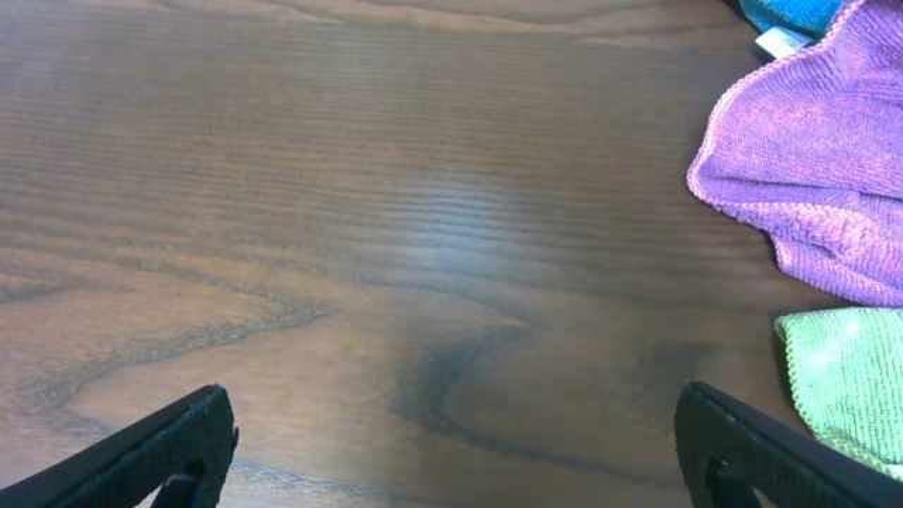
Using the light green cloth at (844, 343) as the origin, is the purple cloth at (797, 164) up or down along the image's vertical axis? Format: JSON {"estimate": "up"}
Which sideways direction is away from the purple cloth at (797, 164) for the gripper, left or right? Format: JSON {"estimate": "left"}
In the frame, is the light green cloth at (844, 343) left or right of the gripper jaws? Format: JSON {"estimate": "right"}
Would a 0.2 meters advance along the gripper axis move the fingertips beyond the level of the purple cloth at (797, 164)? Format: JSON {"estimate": true}
